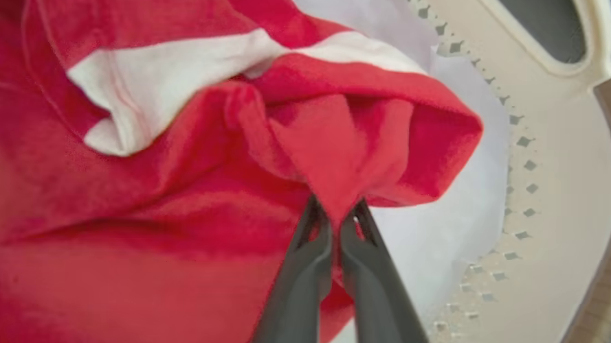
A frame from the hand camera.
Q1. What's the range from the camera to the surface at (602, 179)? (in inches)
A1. Maybe 5 in.

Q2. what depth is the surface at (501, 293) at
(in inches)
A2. The depth is 6 in.

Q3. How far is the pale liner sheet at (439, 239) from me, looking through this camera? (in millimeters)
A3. 189 mm.

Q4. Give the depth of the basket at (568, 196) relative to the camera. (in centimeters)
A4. I'd estimate 15 cm.

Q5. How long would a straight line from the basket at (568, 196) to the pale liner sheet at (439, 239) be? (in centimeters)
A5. Somewhere around 7 cm.

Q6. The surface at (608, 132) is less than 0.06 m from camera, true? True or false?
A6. False

